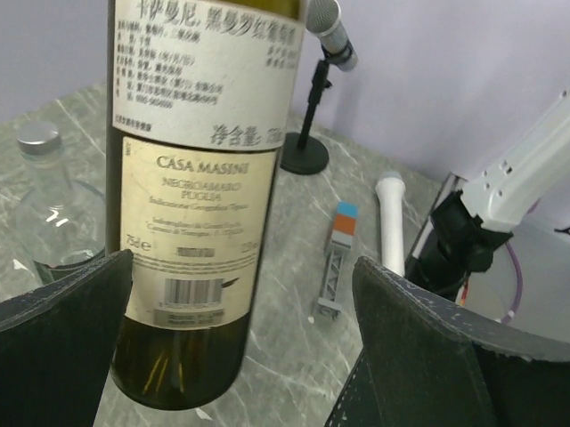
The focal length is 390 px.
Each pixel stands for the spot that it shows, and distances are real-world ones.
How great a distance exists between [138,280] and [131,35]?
0.292 feet

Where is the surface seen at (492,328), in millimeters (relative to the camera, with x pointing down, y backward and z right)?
(24, -84, 44)

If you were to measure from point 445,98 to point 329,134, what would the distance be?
22.8 centimetres

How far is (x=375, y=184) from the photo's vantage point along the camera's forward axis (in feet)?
2.42

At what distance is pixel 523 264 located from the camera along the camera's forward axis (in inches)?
26.15

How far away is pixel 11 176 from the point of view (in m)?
0.57

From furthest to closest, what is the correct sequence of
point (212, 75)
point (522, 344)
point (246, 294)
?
point (246, 294)
point (212, 75)
point (522, 344)

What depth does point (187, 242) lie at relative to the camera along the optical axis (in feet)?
0.46

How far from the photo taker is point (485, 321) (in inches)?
3.51

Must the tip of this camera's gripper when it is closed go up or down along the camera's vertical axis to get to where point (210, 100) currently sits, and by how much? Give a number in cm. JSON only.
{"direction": "up", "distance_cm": 5.5}

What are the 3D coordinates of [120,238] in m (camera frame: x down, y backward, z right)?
(0.010, -0.147, -0.065)

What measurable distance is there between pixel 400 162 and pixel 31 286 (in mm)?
716

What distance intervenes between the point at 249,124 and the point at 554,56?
2.215 feet

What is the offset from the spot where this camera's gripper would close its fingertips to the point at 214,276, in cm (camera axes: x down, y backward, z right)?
(0.7, -0.3, -1.1)

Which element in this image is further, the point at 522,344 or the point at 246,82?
the point at 246,82

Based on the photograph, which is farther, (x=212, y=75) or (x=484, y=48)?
(x=484, y=48)

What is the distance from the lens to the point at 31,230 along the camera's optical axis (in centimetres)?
34.3

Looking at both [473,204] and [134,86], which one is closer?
[134,86]

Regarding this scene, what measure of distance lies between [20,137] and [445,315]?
334 mm

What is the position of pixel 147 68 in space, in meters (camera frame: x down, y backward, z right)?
(-0.047, -0.121, -0.045)

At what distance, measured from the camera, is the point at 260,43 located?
0.12 meters

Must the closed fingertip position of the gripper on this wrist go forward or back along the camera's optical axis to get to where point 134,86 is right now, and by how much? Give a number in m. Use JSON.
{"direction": "back", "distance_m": 0.023}

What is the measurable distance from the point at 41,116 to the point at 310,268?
56.3 centimetres

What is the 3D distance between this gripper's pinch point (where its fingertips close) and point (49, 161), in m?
0.25

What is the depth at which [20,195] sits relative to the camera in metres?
0.55

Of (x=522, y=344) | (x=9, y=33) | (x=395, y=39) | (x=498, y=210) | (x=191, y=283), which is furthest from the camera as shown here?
(x=395, y=39)

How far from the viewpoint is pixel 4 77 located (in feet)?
2.02
